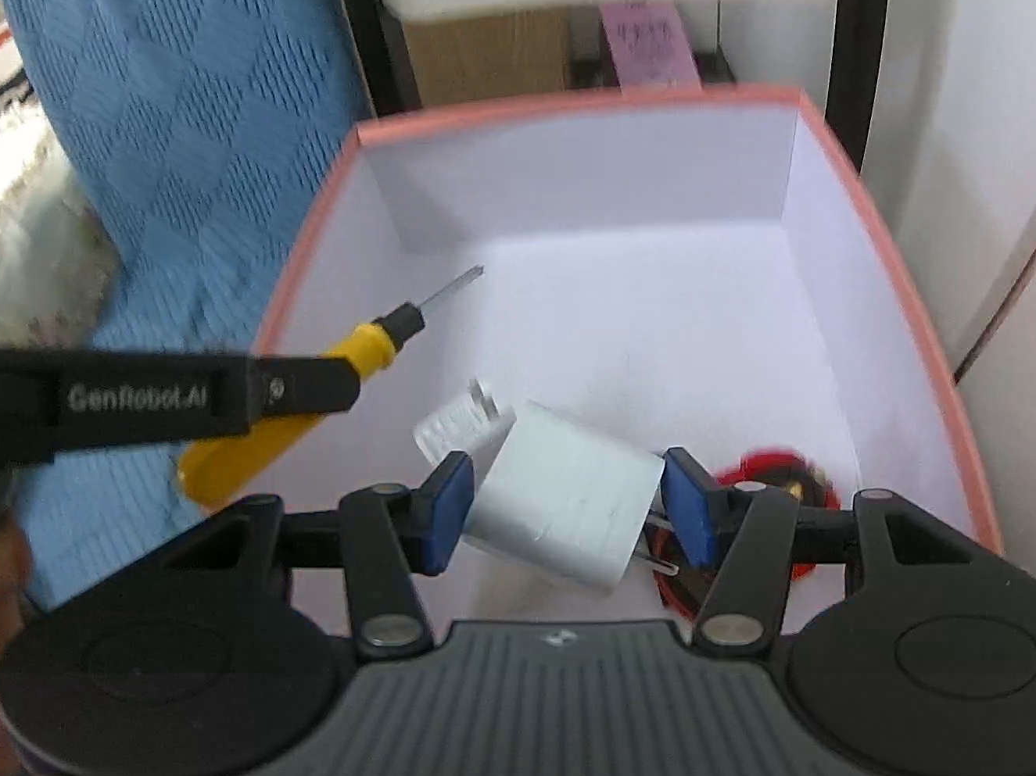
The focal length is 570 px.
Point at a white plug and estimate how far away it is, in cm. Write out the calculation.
Pixel: (571, 498)
Endpoints: (487, 468), (641, 528)
Span in pixels = sqrt((641 - 487)^2 + (528 - 468)^2) = 165 px
Actual span: about 3.8 cm
Distance = focal length * actual span / span in pixels = 570 * 3.8 / 165 = 13.1 cm
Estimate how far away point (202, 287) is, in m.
0.467
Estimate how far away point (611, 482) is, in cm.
12.9
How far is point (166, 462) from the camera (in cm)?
35.2
